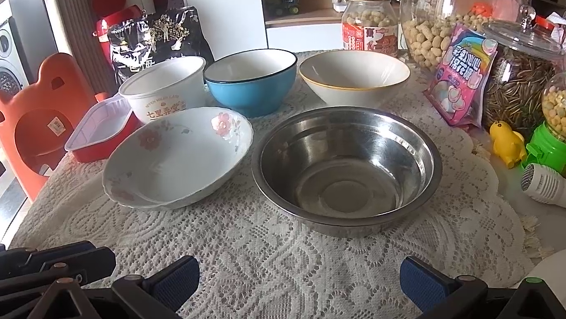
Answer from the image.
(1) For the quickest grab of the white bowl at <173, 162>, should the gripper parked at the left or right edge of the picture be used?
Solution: left
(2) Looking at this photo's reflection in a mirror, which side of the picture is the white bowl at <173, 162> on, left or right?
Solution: right
